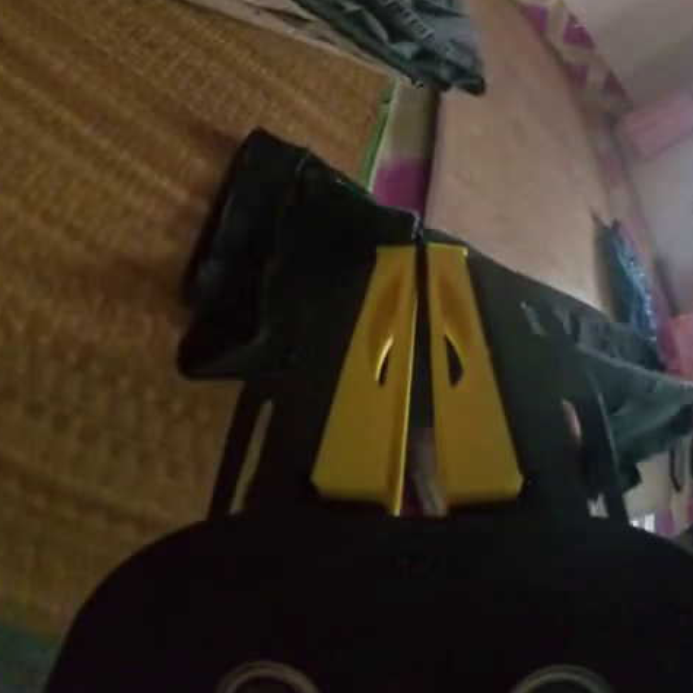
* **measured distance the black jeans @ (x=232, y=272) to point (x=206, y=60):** 0.8 ft
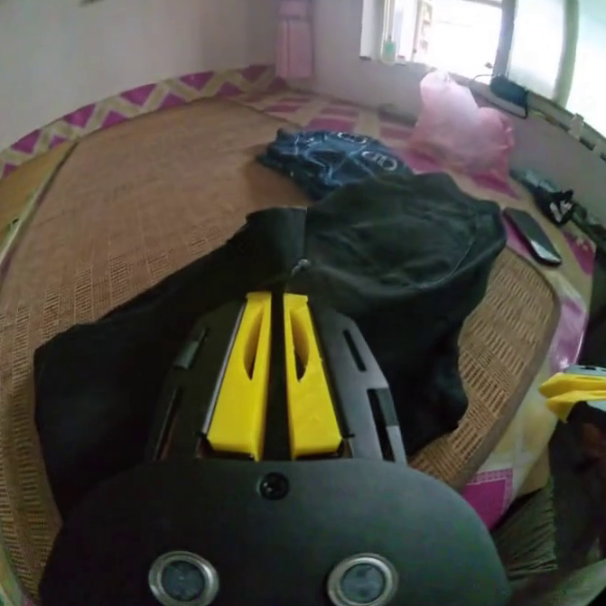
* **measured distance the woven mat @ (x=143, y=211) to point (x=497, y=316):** 2.2 ft
